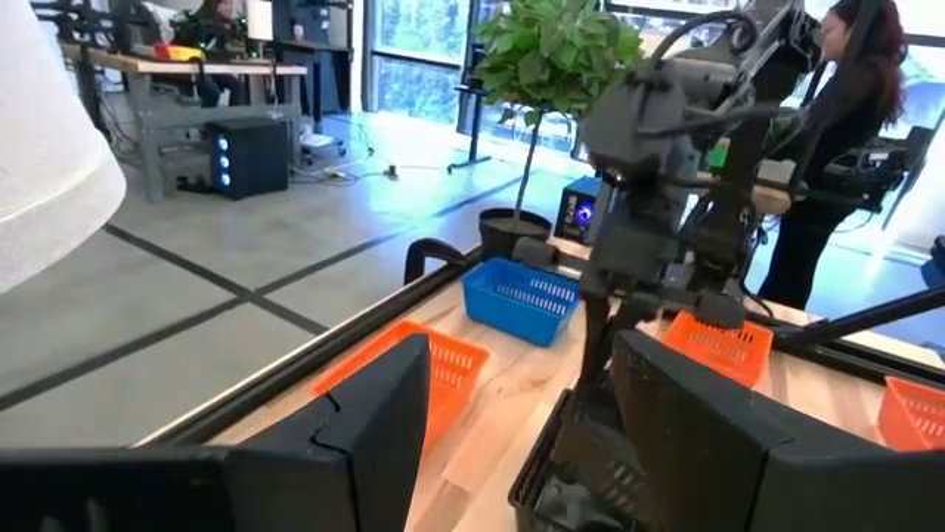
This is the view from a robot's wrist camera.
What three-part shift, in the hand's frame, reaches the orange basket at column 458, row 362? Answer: 1.3 inches to the left, 8.6 inches down, 14.2 inches forward
